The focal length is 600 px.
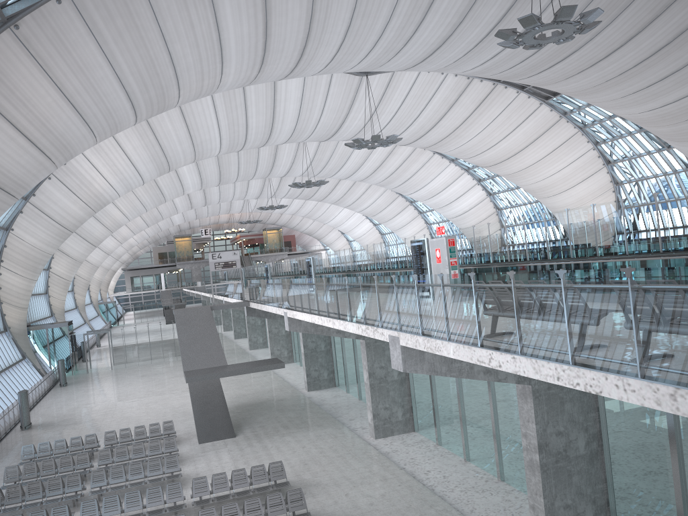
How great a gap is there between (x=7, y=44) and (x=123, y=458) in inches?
567

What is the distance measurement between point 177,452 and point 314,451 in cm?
544

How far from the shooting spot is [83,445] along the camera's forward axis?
2283cm

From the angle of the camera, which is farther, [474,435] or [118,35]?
[118,35]

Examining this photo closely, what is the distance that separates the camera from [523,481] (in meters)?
15.5

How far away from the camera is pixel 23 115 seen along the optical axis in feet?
72.2

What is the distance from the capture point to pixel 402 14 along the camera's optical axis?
88.9 ft

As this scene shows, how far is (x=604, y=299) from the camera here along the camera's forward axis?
596 cm

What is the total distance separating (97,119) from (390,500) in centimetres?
1909

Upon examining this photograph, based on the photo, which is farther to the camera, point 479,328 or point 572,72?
point 572,72

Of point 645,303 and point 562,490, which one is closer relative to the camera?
point 645,303

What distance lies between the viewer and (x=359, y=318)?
13.3 meters

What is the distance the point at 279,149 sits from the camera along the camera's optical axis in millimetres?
60314

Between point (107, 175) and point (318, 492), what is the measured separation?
3041cm

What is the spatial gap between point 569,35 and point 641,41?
11.1m

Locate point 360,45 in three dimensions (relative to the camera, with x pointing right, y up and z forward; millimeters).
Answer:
(798, 10312, 28893)

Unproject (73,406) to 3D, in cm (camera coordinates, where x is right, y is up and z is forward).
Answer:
(-1500, -825, 3305)

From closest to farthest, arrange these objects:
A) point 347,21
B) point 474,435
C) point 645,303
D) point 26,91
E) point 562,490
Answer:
1. point 645,303
2. point 562,490
3. point 474,435
4. point 26,91
5. point 347,21

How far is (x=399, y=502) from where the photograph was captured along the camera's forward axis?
15.5 m

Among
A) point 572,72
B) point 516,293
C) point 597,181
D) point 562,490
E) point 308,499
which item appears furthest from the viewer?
point 597,181

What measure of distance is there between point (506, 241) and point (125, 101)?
54.8 ft

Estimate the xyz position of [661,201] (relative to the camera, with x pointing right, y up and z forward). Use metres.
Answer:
(6.82, 1.20, 12.79)

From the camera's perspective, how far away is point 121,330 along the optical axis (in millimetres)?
46640
